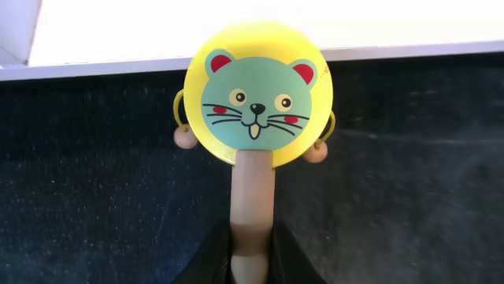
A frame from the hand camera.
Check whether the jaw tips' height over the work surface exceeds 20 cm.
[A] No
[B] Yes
A
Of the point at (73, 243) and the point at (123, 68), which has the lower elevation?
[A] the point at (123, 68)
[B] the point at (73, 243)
B
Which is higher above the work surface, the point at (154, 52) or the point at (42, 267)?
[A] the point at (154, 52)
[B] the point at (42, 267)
A
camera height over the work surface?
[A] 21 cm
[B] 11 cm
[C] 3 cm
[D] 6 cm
A
